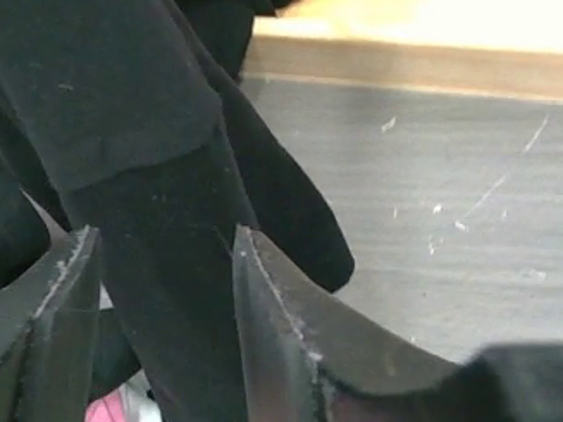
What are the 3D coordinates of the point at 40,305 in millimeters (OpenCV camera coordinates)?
(-35, 14, 96)

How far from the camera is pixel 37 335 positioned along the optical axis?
8.6cm

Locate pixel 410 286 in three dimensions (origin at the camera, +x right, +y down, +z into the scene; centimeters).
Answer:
(7.6, 4.5, 43.0)

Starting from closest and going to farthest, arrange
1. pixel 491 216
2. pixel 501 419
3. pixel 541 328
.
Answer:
pixel 501 419
pixel 541 328
pixel 491 216

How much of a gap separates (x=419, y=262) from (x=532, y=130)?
117 millimetres

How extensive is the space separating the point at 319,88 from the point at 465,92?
10.1cm

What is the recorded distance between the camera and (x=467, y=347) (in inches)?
16.05

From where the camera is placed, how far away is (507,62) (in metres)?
0.446

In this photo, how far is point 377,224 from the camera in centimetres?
45.2

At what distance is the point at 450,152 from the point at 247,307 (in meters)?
0.362

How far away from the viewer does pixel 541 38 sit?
0.432 meters

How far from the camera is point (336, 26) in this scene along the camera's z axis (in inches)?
18.41

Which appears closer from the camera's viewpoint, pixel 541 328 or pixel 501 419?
pixel 501 419

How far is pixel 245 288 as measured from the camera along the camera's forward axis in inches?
5.16

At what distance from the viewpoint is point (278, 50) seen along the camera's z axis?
488 mm

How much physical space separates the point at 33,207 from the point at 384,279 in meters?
0.218

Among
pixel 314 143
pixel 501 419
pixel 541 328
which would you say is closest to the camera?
pixel 501 419

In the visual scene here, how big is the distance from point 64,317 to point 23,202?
0.797 ft

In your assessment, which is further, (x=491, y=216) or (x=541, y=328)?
(x=491, y=216)

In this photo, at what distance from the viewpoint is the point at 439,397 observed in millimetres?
45

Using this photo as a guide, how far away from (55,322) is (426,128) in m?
0.409

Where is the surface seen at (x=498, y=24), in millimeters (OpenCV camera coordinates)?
(152, -133, 499)
